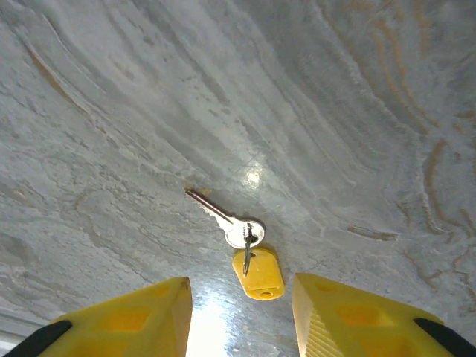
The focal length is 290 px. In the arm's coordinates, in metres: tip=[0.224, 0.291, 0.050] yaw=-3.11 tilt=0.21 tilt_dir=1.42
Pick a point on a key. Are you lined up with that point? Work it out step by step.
Key: pixel (223, 218)
Where the gripper would land: (244, 209)
Offset right in the picture ≈ -0.009 m
Offset up in the picture ≈ -0.005 m
Picture right, in the arm's axes = (cos(yaw), sin(yaw)) = (cos(-3.11), sin(-3.11)) = (-1.000, -0.032)
Picture up, in the arm's axes = (-sin(yaw), cos(yaw)) = (0.032, -1.000)
Move = offset right · picture right + offset up · picture up = -0.009 · (-1.000, -0.032) + (-0.005) · (0.032, -1.000) = (0.009, 0.005) m
Goal = tip + move = (0.224, 0.291) + (0.009, 0.005) = (0.233, 0.296) m
Length of the move = √(0.009² + 0.005²) = 0.010 m
Lined up (within 0.02 m)? 0.010 < 0.02, so yes
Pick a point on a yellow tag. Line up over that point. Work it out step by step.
Yellow tag: pixel (257, 271)
Where the gripper would land: (244, 209)
Offset right in the picture ≈ 0.007 m
Offset up in the picture ≈ -0.041 m
Picture right, in the arm's axes = (cos(yaw), sin(yaw)) = (cos(-3.11), sin(-3.11)) = (-1.000, -0.032)
Picture up, in the arm's axes = (-sin(yaw), cos(yaw)) = (0.032, -1.000)
Move = offset right · picture right + offset up · picture up = 0.007 · (-1.000, -0.032) + (-0.041) · (0.032, -1.000) = (-0.008, 0.041) m
Goal = tip + move = (0.224, 0.291) + (-0.008, 0.041) = (0.216, 0.332) m
Length of the move = √((-0.008)² + 0.041²) = 0.042 m
Lined up already (within 0.02 m)? 0.042 ≥ 0.02, so no
